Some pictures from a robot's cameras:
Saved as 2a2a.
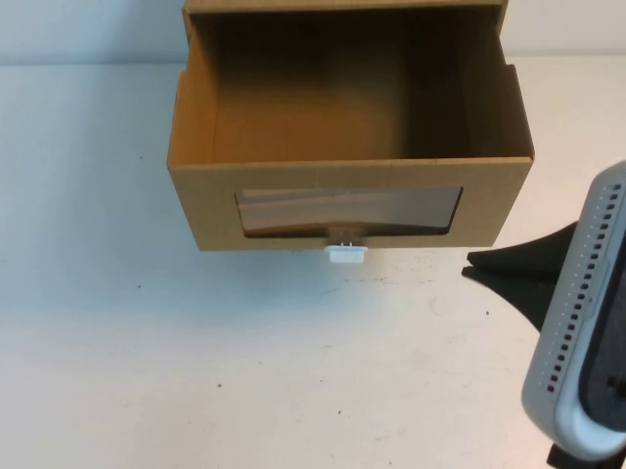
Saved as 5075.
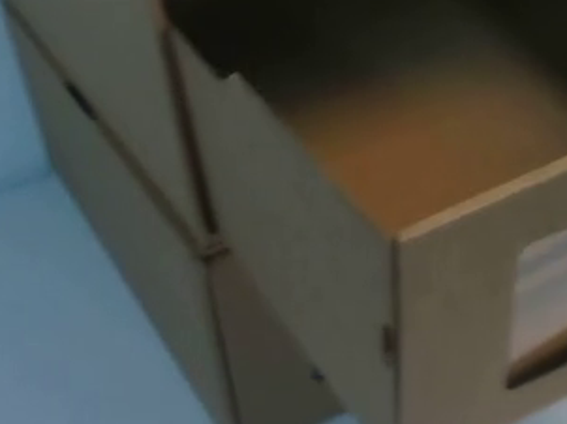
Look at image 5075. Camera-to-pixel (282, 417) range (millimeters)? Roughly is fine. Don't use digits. Four hundred eighty-three millimetres.
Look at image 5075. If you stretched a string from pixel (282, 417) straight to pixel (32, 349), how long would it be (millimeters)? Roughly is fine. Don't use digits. One hundred thirty-six millimetres.
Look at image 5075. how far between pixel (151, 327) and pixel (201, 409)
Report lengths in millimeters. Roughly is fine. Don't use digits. Fifty-nine millimetres.
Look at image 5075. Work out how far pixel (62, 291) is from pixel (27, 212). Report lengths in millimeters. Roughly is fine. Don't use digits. Seventy-six millimetres.
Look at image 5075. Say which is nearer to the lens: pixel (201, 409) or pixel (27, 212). Pixel (201, 409).
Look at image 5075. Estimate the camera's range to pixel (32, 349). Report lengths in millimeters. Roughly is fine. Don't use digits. Five hundred forty-five millimetres.
